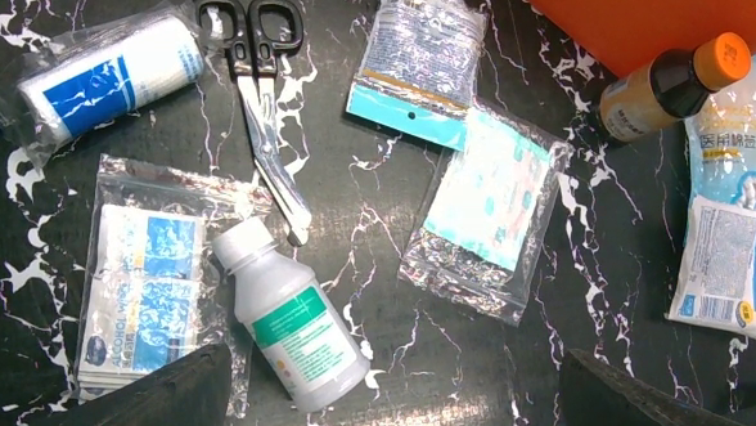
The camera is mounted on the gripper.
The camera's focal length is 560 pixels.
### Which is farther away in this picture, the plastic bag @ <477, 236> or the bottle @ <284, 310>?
plastic bag

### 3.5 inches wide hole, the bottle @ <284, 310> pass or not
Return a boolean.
true

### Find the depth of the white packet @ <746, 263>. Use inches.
16.0

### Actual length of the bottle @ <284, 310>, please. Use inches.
3.9

